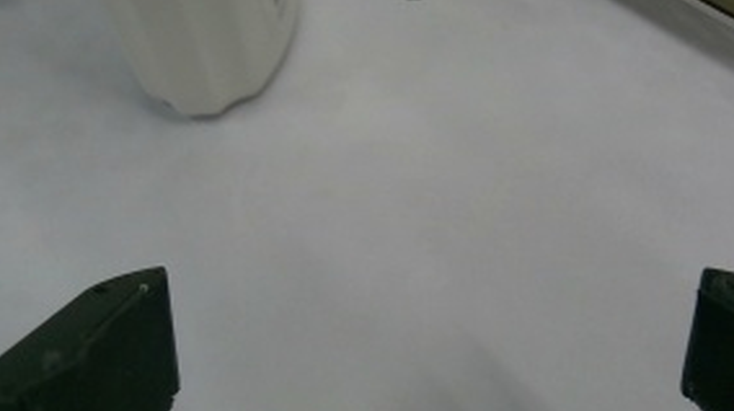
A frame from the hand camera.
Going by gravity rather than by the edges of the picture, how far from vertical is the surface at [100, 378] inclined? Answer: Roughly 3°.
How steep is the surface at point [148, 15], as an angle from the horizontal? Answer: Roughly 87°.
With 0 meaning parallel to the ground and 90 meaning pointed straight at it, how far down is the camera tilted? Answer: Roughly 55°.
